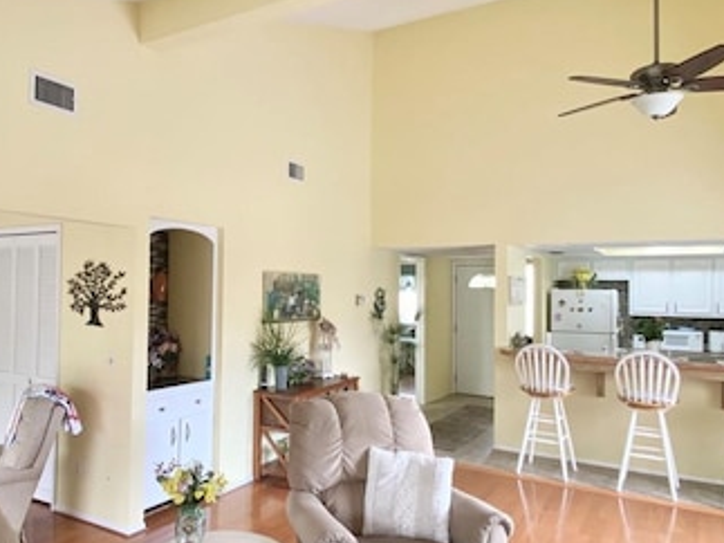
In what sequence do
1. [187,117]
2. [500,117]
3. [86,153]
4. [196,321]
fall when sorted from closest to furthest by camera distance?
[86,153] → [187,117] → [196,321] → [500,117]

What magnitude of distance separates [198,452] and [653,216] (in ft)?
13.8

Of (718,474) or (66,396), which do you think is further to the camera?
(718,474)

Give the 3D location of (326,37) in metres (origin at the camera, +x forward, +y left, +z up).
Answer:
(5.90, 0.38, 2.31)

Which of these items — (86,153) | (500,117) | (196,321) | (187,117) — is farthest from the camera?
(500,117)

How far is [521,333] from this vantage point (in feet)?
19.6

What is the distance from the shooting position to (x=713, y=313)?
618 cm

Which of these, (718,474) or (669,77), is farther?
(718,474)

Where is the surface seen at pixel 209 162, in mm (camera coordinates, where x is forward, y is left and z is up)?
(4427, 1160, 816)

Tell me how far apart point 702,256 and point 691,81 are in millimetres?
3231

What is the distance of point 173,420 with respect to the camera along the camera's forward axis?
169 inches

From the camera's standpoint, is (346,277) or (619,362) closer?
(619,362)

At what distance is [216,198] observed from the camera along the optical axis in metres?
4.50

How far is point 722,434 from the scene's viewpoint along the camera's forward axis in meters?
5.12

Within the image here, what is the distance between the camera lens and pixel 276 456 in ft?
16.9

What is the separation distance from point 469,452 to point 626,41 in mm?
3946

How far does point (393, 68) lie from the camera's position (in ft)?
21.2

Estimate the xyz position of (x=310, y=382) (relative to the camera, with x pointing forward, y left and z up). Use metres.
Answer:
(5.33, 0.48, -0.99)

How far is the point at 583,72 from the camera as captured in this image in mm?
5413

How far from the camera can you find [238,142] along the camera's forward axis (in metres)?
4.72

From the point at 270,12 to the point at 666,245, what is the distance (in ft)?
13.5

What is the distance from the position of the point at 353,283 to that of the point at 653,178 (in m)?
2.91

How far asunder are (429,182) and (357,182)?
2.45ft
